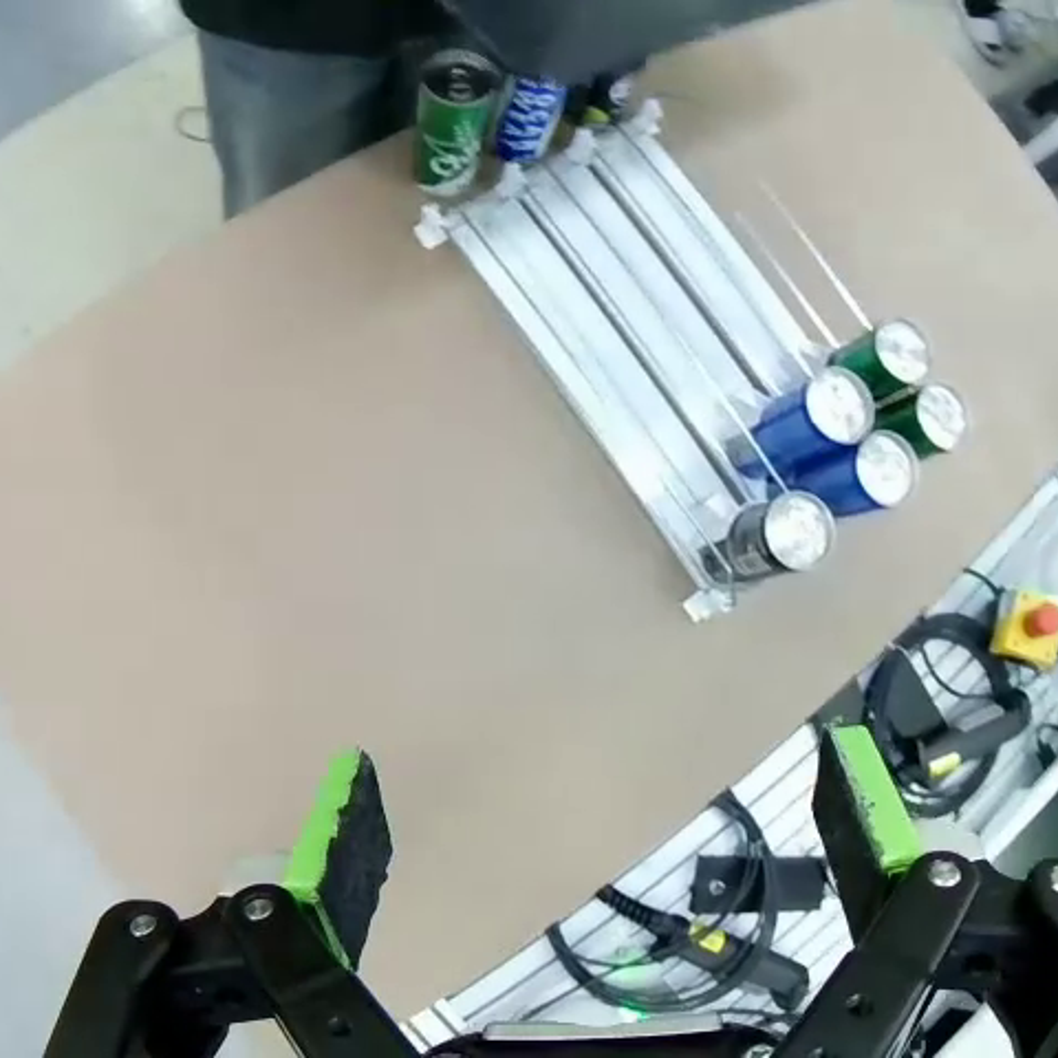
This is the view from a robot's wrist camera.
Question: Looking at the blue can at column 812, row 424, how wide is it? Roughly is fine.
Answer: Around 5 centimeters, I'd say.

